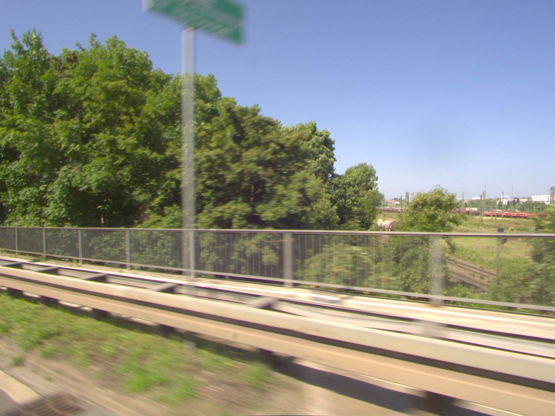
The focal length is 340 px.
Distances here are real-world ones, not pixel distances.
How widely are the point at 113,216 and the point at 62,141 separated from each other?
379 cm

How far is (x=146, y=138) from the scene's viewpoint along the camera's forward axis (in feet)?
44.4

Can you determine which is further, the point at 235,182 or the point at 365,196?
the point at 365,196

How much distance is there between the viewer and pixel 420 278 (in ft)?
91.9

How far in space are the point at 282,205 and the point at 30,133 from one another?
895 cm

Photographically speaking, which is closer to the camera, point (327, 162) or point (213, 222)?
point (213, 222)

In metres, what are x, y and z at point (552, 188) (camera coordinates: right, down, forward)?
(40.21, -2.80, 48.89)

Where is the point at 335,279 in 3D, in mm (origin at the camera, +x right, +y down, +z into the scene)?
(1852, 2182, 10729)

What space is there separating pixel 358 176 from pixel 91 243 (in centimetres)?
5691

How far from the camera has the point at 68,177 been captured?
38.0 feet

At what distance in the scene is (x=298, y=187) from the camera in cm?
1050

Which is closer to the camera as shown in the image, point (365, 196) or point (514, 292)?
point (514, 292)

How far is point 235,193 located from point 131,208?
459 centimetres

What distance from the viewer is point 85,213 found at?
12666 millimetres

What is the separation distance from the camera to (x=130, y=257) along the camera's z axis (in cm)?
855

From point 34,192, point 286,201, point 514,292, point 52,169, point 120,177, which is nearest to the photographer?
point 286,201

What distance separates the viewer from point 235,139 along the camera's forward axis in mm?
12395

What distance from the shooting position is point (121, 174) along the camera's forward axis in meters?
15.0

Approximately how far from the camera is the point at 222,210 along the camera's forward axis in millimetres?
10402

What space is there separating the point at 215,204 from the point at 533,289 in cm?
1594

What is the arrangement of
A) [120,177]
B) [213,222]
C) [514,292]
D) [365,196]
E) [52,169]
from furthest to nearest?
[365,196] > [514,292] > [120,177] > [52,169] > [213,222]

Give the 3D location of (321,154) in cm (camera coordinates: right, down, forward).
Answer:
(597, -697, 4604)

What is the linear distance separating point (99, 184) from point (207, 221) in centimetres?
379
